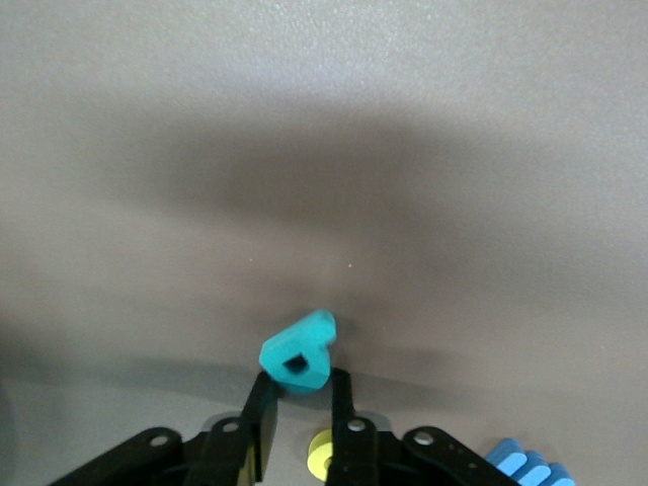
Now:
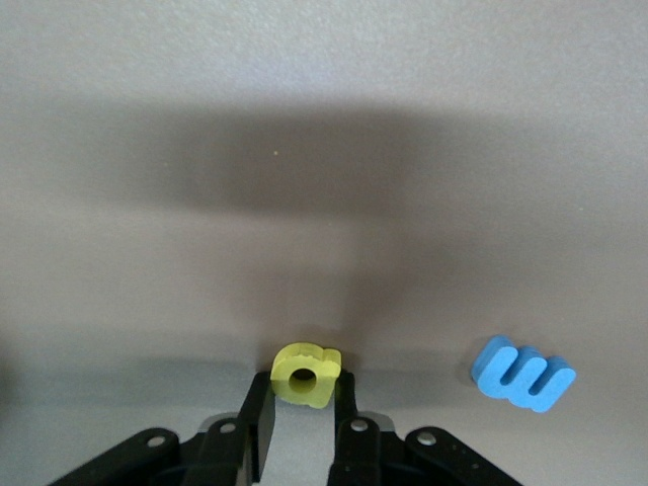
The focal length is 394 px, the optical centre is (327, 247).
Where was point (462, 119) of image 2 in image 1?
[516, 262]
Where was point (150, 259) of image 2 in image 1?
[217, 333]
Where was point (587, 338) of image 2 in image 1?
[589, 453]
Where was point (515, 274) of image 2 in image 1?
[536, 391]
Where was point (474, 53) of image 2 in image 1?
[537, 212]
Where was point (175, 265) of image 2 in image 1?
[238, 341]
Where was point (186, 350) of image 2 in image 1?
[229, 412]
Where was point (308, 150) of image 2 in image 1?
[379, 267]
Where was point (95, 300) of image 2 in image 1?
[158, 359]
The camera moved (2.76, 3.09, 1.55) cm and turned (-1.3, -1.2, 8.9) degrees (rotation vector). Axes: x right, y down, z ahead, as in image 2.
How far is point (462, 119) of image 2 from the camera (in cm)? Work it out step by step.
In image 1: (516, 262)
Lens distortion: small
With the camera's turn undone = (516, 262) rotated by (1.3, 1.2, -8.9) degrees = (526, 223)
Parallax in y = 223 - 119 = 104 px
Pixels from centre = 223 - 247 = -24 px
Depth = (focal length * move down - pixels from centre * move ahead) / parallax = (394 * 3.09 - (-24) * 1.55) / 104 = (1217.46 - (-37.2)) / 104 = 1254.66 / 104 = 12.1 cm
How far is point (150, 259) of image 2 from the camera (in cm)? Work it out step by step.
In image 1: (217, 333)
Lens distortion: small
With the camera's turn undone = (217, 333) rotated by (1.3, 1.2, -8.9) degrees = (240, 338)
Parallax in x = 240 - 150 = 90 px
Pixels from centre = 240 - 327 = -87 px
Depth = (focal length * move right - pixels from centre * move ahead) / parallax = (394 * 2.76 - (-87) * 1.55) / 90 = (1087.44 - (-134.85)) / 90 = 1222.29 / 90 = 13.6 cm
